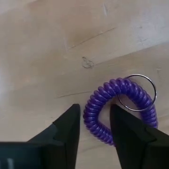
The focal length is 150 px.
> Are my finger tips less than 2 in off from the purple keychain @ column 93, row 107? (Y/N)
Y
